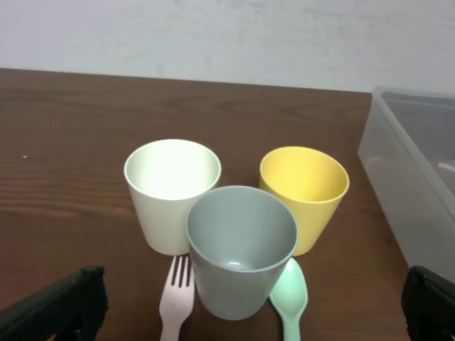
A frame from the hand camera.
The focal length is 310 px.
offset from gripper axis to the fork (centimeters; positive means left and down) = 5.9, 12.9
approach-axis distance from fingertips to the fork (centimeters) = 10.0
